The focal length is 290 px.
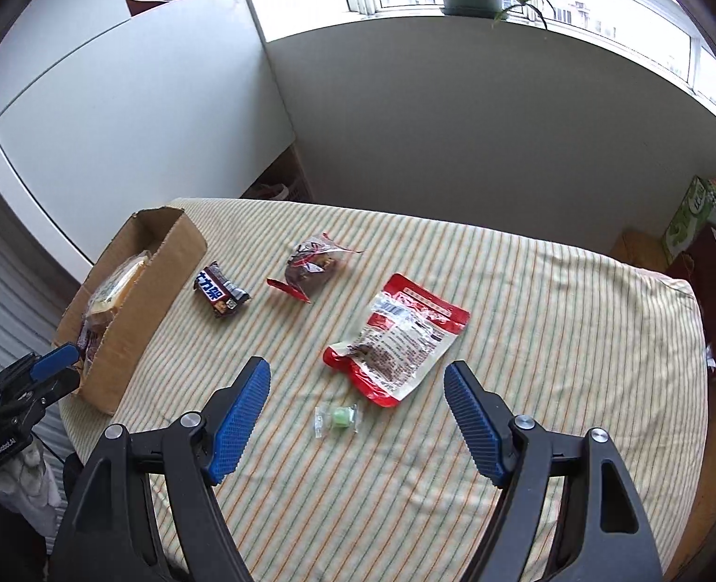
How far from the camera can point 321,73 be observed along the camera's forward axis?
54.8 cm

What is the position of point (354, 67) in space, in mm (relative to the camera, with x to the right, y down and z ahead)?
(-5, -510, 513)

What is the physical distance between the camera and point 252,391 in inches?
3.68

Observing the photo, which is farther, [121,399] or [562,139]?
[562,139]

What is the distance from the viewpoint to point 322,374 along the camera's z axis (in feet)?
0.717

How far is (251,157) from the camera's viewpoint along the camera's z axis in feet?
2.077

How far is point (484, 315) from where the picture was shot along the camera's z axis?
0.218m

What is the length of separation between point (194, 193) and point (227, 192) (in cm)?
9.7

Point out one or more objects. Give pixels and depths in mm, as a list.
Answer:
- striped desk [540, 320]: 203 mm

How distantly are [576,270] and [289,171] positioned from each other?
0.834 meters

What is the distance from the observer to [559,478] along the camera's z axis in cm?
13.3

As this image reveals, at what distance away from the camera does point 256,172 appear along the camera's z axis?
2.189 feet

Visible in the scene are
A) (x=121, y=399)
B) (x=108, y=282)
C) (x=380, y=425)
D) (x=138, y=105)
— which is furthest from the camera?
(x=138, y=105)

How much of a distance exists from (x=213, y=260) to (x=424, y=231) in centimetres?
24.9

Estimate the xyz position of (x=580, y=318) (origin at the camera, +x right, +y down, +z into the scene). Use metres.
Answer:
(0.193, 0.024, 0.193)

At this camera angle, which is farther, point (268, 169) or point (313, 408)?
point (268, 169)

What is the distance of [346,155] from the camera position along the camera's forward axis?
0.751 metres

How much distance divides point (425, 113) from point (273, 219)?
464 millimetres
